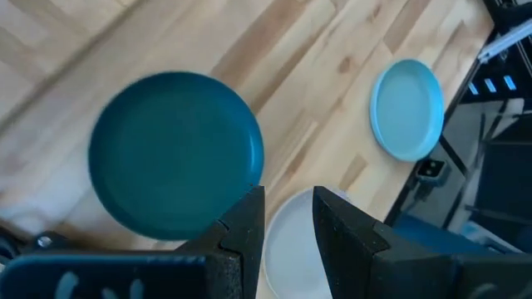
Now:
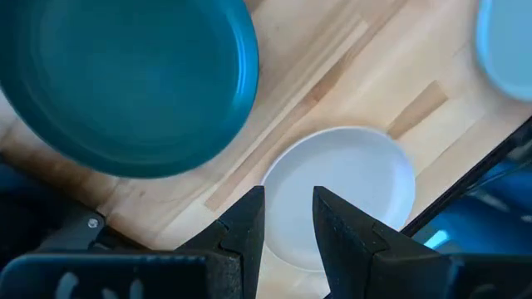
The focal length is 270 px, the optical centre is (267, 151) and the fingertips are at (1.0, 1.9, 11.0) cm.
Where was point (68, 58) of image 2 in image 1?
[137, 158]
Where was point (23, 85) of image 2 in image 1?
[104, 180]
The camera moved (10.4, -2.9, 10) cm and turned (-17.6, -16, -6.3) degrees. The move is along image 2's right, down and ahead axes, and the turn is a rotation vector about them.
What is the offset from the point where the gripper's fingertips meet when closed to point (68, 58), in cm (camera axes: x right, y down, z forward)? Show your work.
In image 1: (137, 158)
Lens distortion: small
Corrected for the turn = (137, 158) rotated by (17.6, 16, 6.3) degrees = (222, 66)
Disparity in x = 222 - 68 = 154 px
Pixels from centre = 222 - 267 = -45 px
Depth = (focal length × move right - pixels from centre × move ahead) / disparity = (270 × 10.4 - (-45) × 10) / 154 = (2808 - (-450)) / 154 = 3258 / 154 = 21.2 cm
Right of the camera ≈ -15.8 cm
Down from the camera ≈ -7.4 cm
Offset = (right, down, depth) - fingertips = (-15.8, -7.4, 21.2) - (1.0, 1.9, 11.0) = (-16.8, -9.3, 10.2) cm
Would closing now pinch that exact spot? no
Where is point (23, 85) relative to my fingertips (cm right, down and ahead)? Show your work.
In image 1: (104, 180)
Lens distortion: small
Corrected for the turn = (104, 180) rotated by (17.6, 16, 6.3) degrees = (194, 85)
Disparity in x = 194 - 23 = 171 px
Pixels from centre = 194 - 267 = -73 px
Depth = (focal length × move right - pixels from centre × move ahead) / disparity = (270 × 10.4 - (-73) × 10) / 171 = (2808 - (-730)) / 171 = 3538 / 171 = 20.7 cm
Right of the camera ≈ -18.9 cm
Down from the camera ≈ -5.2 cm
Offset = (right, down, depth) - fingertips = (-18.9, -5.2, 20.7) - (1.0, 1.9, 11.0) = (-19.9, -7.1, 9.7) cm
Would closing now pinch that exact spot? no
